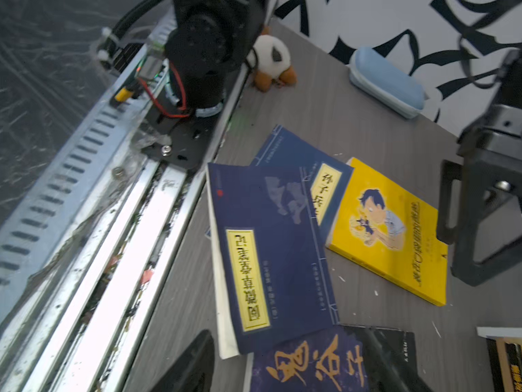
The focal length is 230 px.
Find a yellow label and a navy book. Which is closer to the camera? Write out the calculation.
Yellow label: at (247, 274), depth ≈ 22.4 cm
Navy book: at (286, 150), depth ≈ 32.3 cm
Comparison: 22.4 < 32.3
Closer to the camera: yellow label
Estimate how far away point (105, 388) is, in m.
0.185
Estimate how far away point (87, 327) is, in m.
0.191
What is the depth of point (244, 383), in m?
0.218
